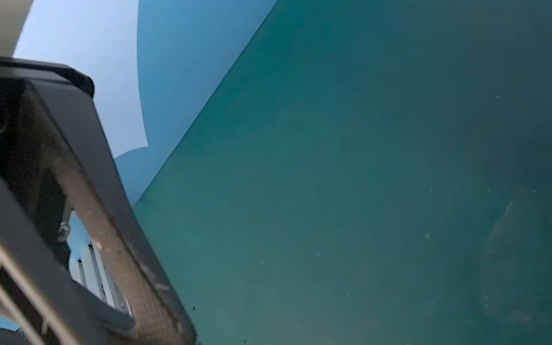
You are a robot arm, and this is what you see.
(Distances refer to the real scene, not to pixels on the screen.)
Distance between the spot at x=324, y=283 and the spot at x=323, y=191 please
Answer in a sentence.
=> The real-world distance between the spot at x=324, y=283 and the spot at x=323, y=191 is approximately 8.6 centimeters.
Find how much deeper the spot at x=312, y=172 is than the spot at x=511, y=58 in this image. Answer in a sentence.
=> The camera's distance to the spot at x=312, y=172 is greater than its distance to the spot at x=511, y=58 by 8.1 centimeters.
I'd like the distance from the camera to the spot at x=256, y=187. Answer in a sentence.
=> The image puts the spot at x=256, y=187 at a depth of 49.0 centimeters.
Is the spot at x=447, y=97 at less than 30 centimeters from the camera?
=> No
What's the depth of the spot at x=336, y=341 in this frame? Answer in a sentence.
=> The range from the camera to the spot at x=336, y=341 is 33.6 centimeters.
